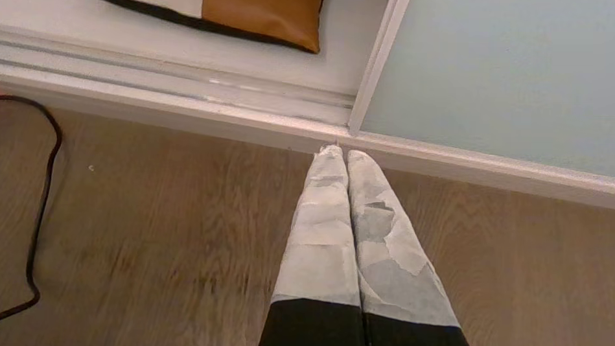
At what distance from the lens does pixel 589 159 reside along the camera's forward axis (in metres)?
0.749

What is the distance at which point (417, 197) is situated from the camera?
2.642 feet

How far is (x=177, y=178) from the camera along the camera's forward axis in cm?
76.3

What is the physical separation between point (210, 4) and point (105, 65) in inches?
9.02

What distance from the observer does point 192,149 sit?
31.19 inches

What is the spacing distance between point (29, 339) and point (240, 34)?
1.977ft

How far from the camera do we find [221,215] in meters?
0.742

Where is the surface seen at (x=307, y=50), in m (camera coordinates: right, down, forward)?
(0.000, -0.219, 0.756)

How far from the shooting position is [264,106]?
0.767 m

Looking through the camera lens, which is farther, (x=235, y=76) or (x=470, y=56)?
(x=235, y=76)

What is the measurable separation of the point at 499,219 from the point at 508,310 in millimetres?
173

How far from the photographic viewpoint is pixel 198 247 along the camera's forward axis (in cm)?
71.2

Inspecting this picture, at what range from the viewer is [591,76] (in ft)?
1.899

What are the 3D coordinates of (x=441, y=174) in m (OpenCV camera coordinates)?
(0.263, 0.004, 0.820)

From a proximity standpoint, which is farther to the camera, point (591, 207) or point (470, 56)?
point (591, 207)

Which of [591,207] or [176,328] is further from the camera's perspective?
[591,207]

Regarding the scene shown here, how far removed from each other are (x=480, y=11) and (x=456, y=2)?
0.033m

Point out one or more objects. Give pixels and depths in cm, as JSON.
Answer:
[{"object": "sliding wardrobe door", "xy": [542, 59], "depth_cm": 56.2}]
